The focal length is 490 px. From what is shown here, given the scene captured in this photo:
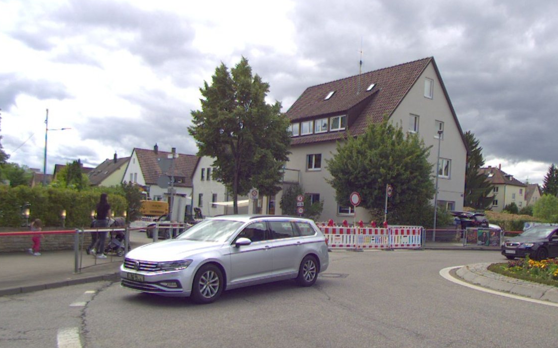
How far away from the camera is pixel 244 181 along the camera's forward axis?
112 feet

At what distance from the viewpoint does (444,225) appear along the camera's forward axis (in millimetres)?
25350

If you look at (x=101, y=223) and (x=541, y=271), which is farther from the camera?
(x=101, y=223)

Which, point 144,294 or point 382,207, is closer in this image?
point 144,294

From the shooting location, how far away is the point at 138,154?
69.9 metres

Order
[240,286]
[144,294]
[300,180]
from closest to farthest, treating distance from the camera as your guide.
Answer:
[144,294] → [240,286] → [300,180]

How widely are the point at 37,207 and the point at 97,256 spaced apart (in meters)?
2.48

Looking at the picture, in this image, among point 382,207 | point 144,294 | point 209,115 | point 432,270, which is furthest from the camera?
point 209,115

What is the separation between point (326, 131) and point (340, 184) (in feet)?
23.6

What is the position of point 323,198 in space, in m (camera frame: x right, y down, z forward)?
(3.38, 1.79, 36.85)

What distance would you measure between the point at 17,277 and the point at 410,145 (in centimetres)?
2243

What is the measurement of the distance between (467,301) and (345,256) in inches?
319

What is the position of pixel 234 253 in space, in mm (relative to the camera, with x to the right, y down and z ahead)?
(-791, 1400, 8915)

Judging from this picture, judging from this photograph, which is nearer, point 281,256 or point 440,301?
point 440,301

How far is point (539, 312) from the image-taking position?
7.54 meters

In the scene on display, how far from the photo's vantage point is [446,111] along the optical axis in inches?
1503

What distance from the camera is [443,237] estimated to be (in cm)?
2765

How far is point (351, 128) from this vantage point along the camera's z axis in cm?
3515

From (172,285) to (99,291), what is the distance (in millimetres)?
1505

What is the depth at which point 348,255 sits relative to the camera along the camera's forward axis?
1684cm

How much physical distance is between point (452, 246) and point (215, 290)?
60.1 feet

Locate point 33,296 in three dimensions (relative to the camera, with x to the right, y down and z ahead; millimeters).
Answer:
(-4023, 1934, 8209)

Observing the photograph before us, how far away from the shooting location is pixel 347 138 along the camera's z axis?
1198 inches
